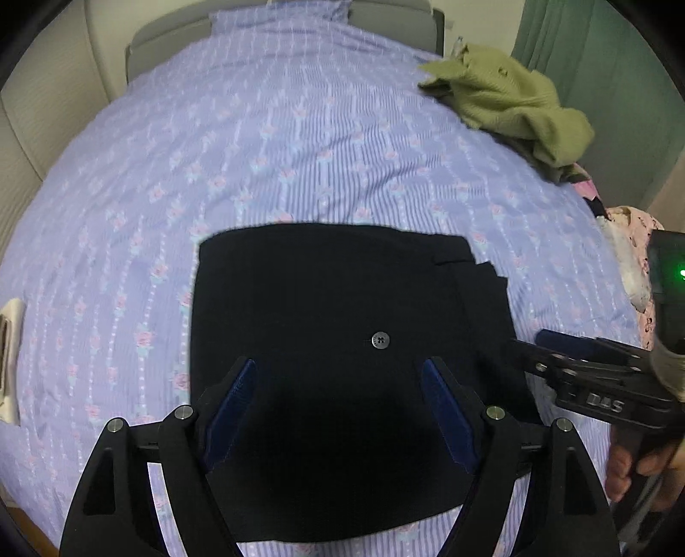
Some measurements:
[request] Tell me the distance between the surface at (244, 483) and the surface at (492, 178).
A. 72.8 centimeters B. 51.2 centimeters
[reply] B
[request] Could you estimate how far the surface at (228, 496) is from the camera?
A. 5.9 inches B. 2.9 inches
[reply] A
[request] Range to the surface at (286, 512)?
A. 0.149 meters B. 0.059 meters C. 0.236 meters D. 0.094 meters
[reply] A
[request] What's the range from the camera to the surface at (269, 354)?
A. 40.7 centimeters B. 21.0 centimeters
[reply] B
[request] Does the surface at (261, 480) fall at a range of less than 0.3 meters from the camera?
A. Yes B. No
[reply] A
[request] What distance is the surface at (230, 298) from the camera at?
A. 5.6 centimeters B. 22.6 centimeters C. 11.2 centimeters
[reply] B
